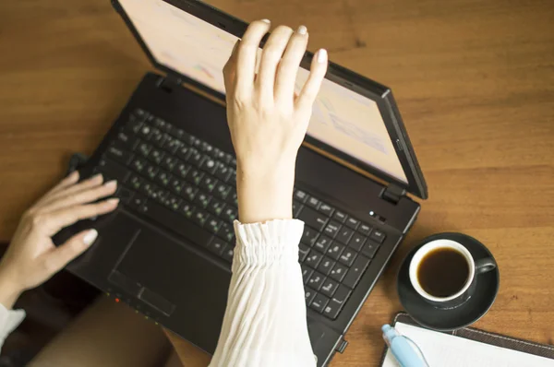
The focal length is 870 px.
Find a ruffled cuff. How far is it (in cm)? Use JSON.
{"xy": [268, 241], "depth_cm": 92.1}
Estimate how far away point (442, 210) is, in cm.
106.7
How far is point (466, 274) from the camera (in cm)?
97.7
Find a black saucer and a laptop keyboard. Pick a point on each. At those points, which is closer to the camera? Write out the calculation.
Black saucer: at (461, 311), depth ≈ 99.1 cm
Laptop keyboard: at (211, 206), depth ≈ 111.2 cm
Comparison: 99.1 < 111.2
Closer to the camera: black saucer
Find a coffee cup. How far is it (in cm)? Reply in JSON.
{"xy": [446, 273], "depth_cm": 99.2}
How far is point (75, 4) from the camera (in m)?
1.299
